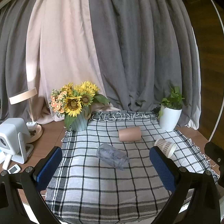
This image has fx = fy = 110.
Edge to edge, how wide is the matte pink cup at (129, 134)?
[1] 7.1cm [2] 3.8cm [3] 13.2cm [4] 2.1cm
1
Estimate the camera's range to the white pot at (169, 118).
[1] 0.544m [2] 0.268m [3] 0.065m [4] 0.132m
1
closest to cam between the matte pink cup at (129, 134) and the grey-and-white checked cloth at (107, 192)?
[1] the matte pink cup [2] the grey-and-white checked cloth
2
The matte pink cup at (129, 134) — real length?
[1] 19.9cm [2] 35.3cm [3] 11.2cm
3
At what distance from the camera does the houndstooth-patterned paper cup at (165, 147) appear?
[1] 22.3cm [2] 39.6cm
2
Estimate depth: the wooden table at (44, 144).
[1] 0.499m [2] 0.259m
1
